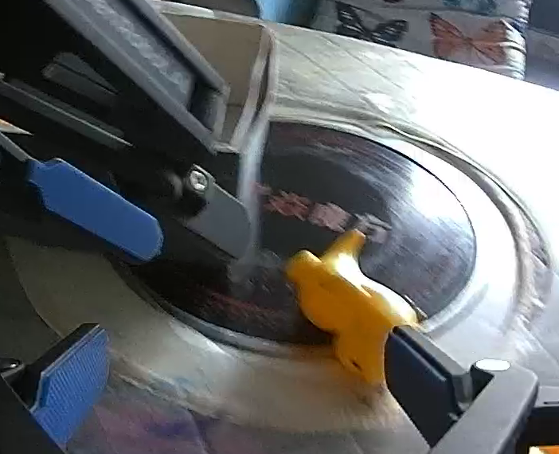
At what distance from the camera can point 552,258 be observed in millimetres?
331

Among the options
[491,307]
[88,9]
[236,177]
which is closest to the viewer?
[88,9]

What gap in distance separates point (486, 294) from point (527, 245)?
0.059m

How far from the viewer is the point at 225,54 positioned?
0.405 meters

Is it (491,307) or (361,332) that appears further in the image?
(491,307)

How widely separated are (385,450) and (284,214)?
0.529 ft

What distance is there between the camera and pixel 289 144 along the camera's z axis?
1.344ft

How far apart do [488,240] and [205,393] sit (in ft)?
0.656

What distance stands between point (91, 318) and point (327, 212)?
15.5 cm

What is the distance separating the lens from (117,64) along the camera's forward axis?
0.095 meters

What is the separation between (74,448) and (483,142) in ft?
1.221

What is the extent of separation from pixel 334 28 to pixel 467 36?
0.354m

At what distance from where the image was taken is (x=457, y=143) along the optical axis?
43.8 cm

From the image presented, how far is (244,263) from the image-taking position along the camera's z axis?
0.303m

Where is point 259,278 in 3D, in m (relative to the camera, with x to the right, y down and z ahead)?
(-0.010, 0.026, 0.296)

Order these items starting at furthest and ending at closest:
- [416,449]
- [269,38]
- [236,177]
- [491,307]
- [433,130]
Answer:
[433,130]
[269,38]
[491,307]
[236,177]
[416,449]

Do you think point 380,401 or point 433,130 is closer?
point 380,401

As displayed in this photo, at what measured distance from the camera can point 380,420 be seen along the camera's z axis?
228mm

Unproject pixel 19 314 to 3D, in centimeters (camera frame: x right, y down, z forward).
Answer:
(-11.7, 4.1, 24.9)

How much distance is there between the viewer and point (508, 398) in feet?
0.277

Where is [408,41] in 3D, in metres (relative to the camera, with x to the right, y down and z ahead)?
(0.339, -0.478, 1.468)

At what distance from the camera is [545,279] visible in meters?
0.315

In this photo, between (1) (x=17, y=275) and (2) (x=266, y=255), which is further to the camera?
(2) (x=266, y=255)
